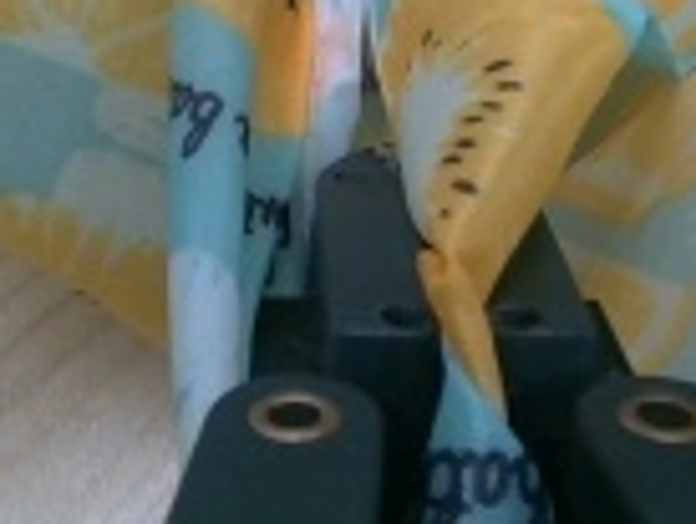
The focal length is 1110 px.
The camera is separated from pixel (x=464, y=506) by 7.8 cm.
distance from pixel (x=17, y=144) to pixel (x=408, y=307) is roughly 5.6 cm
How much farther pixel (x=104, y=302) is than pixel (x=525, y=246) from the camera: 3.3 cm.
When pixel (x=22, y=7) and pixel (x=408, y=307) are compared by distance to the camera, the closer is pixel (x=408, y=307).
